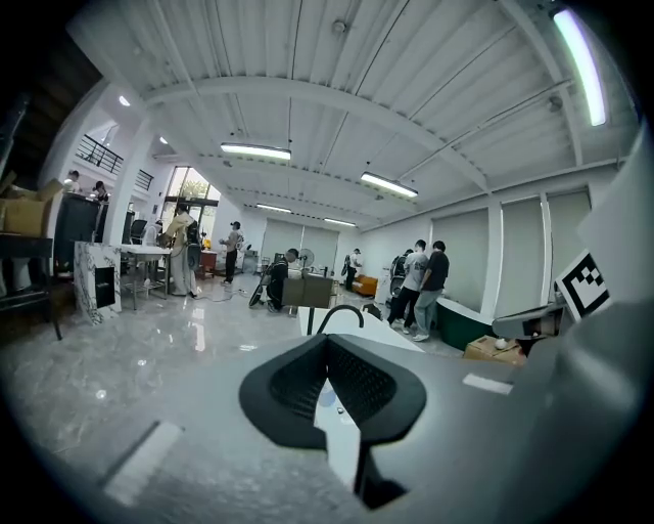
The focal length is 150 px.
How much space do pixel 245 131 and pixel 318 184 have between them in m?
2.202

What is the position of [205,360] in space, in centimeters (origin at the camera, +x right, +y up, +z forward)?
(-110.7, -94.8, 105.8)

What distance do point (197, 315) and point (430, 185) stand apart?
491.6cm

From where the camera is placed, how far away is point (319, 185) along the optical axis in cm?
394.9

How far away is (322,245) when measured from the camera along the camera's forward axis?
20.413ft

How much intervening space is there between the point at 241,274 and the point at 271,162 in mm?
4438

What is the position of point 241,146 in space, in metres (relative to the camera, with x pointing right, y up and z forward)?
(-1.366, 1.815, 2.010)

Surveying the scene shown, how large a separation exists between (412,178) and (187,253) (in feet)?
15.265

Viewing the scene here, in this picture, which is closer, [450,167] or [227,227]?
[450,167]

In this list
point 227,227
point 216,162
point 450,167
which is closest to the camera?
point 450,167

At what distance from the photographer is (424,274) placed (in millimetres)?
2262

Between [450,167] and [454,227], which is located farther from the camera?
[454,227]

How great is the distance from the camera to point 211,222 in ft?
18.522

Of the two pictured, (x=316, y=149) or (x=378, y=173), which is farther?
(x=378, y=173)

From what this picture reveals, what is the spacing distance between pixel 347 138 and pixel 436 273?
2563 millimetres

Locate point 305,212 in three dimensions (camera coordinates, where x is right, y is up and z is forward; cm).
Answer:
(-77.3, 172.0, 561.6)

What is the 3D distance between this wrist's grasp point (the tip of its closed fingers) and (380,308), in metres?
4.711

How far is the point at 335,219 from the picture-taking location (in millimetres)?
5665

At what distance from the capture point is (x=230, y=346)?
1.405m

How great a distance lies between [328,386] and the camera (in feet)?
1.300

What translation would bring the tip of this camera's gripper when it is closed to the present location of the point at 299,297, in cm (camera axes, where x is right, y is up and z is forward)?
(-45.0, -61.5, 247.4)

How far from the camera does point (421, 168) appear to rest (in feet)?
7.763

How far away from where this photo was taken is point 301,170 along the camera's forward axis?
10.542 feet

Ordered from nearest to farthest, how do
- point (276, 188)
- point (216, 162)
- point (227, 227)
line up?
point (216, 162), point (276, 188), point (227, 227)

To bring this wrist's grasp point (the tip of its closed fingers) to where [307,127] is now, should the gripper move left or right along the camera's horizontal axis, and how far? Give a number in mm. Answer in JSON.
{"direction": "left", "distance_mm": 296}

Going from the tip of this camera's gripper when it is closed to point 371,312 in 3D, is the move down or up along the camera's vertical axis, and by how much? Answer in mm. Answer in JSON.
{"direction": "down", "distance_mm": 654}

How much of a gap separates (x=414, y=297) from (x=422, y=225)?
251.5cm
